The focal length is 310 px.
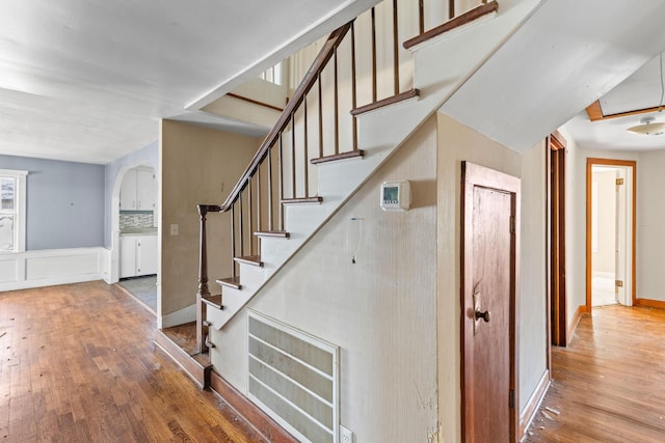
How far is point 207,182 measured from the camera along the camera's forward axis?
11.8 ft

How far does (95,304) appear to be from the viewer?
4.66 metres

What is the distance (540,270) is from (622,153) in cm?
339

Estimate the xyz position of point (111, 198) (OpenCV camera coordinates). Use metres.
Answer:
(-4.11, -0.43, 5.78)

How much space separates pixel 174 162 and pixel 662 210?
633 cm

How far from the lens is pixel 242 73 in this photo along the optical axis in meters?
2.17

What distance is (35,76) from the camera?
2.22 m

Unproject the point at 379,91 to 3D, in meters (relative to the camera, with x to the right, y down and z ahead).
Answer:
(0.41, -1.11, 2.66)

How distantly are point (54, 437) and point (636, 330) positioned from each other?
5.47 metres

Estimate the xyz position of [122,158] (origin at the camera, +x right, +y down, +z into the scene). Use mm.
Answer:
(-3652, -1100, 5383)

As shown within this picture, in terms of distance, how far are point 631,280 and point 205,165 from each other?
5954 millimetres

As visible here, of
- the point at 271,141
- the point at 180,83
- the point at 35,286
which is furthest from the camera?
the point at 35,286

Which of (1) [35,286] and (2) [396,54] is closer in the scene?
(2) [396,54]

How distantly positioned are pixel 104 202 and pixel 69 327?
3.32 m

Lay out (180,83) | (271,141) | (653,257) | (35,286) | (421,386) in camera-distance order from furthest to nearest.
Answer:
(35,286), (653,257), (180,83), (271,141), (421,386)

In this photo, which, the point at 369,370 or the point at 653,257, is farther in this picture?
the point at 653,257

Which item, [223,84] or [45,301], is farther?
[45,301]

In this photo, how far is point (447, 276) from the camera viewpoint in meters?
1.19

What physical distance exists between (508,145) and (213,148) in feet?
10.1

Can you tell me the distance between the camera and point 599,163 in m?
4.17

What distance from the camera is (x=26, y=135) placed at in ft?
13.1

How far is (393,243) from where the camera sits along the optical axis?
126cm

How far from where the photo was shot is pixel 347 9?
1515mm
